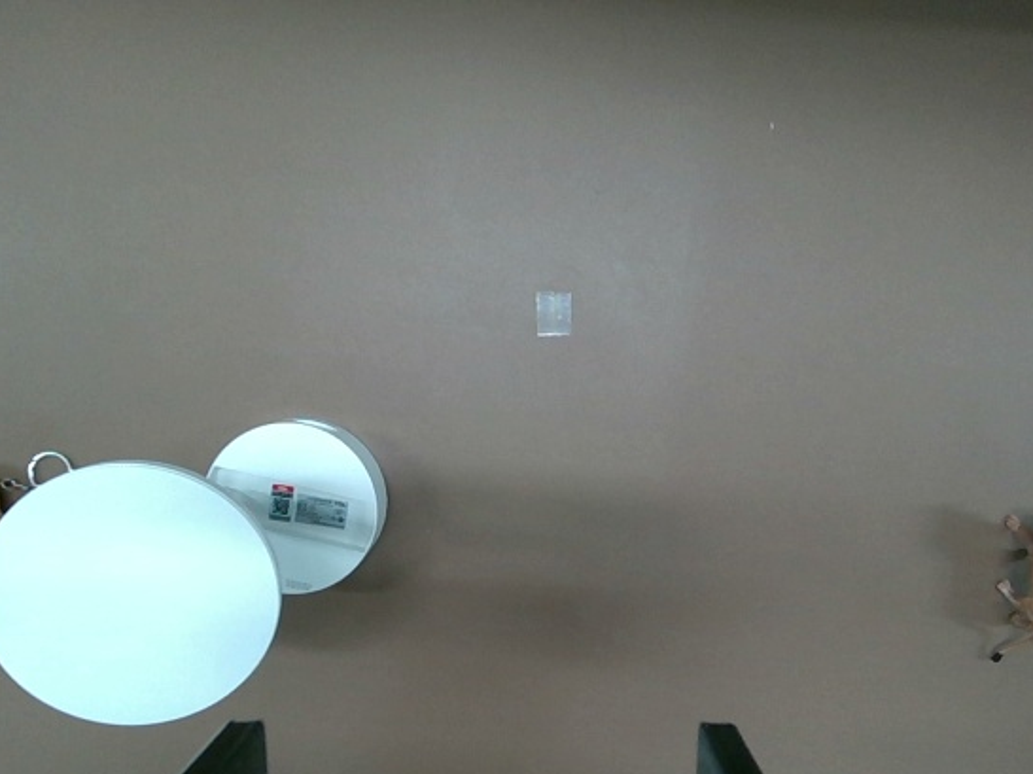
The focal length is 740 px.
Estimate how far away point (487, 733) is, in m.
0.551
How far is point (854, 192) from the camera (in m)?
0.503
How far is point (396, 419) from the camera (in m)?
0.517
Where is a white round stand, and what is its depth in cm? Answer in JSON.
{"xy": [131, 585], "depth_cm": 30.4}
